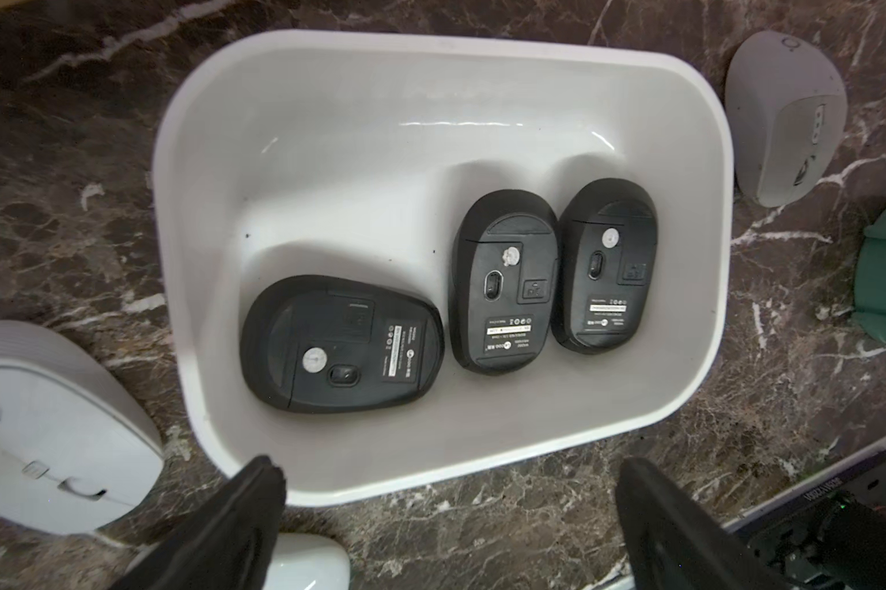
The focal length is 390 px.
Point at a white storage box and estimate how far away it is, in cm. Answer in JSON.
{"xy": [329, 140], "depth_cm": 19.2}
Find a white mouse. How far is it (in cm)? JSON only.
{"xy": [783, 117], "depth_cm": 23.5}
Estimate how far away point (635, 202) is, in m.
0.215
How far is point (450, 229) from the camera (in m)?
0.217
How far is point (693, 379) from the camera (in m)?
0.198
